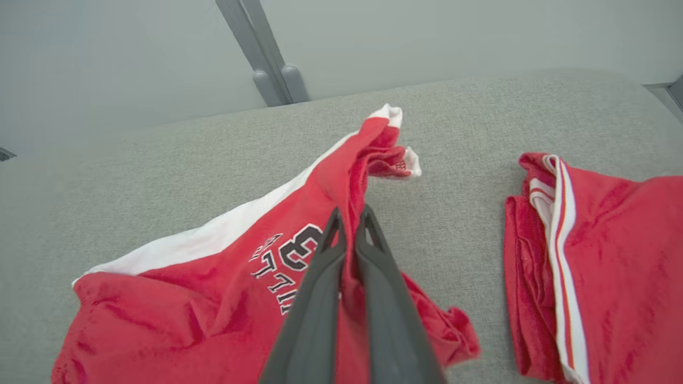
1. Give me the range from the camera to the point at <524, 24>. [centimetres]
Maybe 48.8 centimetres.
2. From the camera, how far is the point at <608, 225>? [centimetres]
It's about 18.1 centimetres away.
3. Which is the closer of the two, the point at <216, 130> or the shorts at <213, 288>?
The shorts at <213, 288> is closer.
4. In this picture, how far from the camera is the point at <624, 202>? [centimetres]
About 18.6 centimetres from the camera.
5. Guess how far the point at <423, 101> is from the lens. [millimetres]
The camera is 304 millimetres from the point at <423, 101>.
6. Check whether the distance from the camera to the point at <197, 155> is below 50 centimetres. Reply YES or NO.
YES
